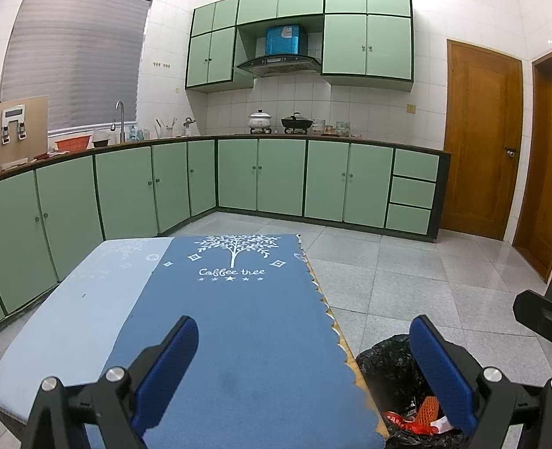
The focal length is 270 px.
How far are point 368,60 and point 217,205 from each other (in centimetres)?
202.9

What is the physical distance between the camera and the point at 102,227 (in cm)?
155.1

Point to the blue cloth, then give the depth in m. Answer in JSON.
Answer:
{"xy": [236, 332], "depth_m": 0.359}

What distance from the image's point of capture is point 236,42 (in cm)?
235.7

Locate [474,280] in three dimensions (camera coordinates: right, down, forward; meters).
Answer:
(1.326, 0.355, 1.426)

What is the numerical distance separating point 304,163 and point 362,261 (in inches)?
40.09

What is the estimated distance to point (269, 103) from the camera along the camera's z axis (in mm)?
2818

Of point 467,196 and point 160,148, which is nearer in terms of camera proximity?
point 160,148

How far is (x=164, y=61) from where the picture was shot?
2.323 metres

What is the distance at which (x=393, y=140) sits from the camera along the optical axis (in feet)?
7.946

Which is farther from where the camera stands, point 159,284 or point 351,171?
point 351,171

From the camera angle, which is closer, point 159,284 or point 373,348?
point 159,284

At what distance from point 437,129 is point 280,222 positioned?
1.805 m

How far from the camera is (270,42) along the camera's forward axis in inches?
91.34

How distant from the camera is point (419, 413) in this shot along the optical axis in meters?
0.498

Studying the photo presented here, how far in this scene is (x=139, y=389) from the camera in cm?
6.4

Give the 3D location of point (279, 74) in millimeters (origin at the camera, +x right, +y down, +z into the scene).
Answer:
(-5, -1665, 2684)

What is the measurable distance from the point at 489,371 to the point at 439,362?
0.021m
